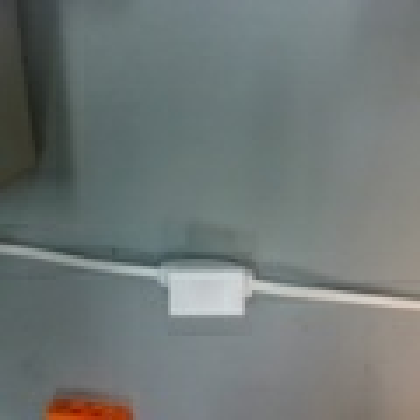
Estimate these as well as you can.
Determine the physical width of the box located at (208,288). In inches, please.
1.3 in, roughly.

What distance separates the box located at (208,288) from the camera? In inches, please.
It's 12.2 in away.

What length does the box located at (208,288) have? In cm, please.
close to 4.7 cm

